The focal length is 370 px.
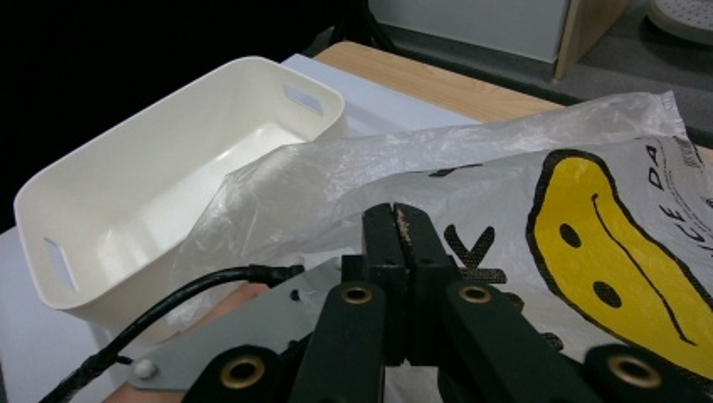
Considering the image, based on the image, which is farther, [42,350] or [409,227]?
[42,350]

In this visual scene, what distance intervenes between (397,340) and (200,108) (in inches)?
16.40

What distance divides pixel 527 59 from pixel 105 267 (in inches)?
60.68

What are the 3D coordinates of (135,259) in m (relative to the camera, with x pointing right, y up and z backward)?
(-0.227, -0.060, -0.374)

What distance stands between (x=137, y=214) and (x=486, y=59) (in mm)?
1494

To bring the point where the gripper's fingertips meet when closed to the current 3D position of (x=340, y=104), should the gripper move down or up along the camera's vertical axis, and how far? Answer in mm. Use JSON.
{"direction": "up", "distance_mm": 94}

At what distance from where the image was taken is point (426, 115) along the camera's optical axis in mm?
439

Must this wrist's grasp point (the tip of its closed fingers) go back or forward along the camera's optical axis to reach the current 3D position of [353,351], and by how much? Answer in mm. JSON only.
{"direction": "back", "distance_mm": 57}

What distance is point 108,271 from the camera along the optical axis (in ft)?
1.214

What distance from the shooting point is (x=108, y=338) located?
31.9 centimetres

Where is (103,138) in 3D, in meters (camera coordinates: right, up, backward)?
(-0.259, 0.064, -0.372)

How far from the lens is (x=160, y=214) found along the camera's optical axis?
412 millimetres

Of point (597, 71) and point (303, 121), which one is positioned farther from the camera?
point (597, 71)

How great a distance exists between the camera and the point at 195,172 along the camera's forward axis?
1.468 ft

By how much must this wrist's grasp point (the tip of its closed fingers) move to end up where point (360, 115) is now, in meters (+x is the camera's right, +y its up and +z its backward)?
(-0.003, 0.116, -0.351)

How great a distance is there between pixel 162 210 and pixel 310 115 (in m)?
0.201

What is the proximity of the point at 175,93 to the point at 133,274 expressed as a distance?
235mm

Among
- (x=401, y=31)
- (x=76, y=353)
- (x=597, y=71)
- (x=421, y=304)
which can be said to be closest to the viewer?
(x=421, y=304)

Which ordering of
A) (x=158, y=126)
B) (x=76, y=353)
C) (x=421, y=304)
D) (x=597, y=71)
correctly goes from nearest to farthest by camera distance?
(x=421, y=304)
(x=76, y=353)
(x=158, y=126)
(x=597, y=71)

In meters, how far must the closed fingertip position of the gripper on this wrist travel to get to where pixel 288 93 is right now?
0.343

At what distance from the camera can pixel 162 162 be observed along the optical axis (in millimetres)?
419

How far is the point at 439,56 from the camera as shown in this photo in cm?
163.3

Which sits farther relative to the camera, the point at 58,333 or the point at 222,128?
the point at 222,128

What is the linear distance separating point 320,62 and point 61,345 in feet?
1.555

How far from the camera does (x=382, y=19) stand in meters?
1.827

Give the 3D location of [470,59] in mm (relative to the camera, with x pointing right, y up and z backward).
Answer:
(489, 608, -1561)

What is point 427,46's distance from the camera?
1686mm
